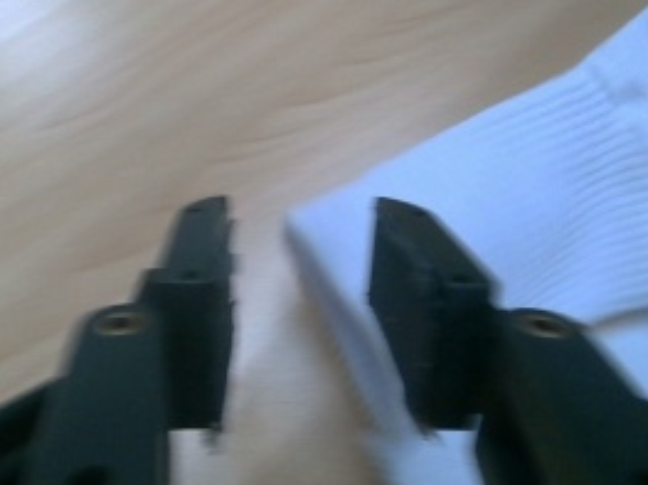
Could you estimate how far the spot at <119, 126> is from the camera, in centimetres? A rough figure will do. Number only. 18
What's the 3D distance the spot at <75, 230> to the cloth located at <604, 208>, in centimetres? A rough figure will do. Number only. 17
From the camera, how far is the spot at <65, 269>, in centimetres? A rough figure will do. Number only. 16
how far away is the cloth located at <604, 208> from the camera in this shot
In centimetres, please. A rough figure will do. Number only. 18
What distance separates the spot at <99, 227> from the camera, in centimetres? A rough figure will do. Number only. 17
Estimate how far from the lens the spot at <75, 230> is. In centimetres, please. A rough figure will do. Number only. 17
Give the depth of the spot at <272, 131> relative to the camera. In centimetres, please. A rough figure will do. Number only. 19
How much distance separates the camera from the spot at <25, 343>, in centimetres? A rough figure will do. Number only. 15
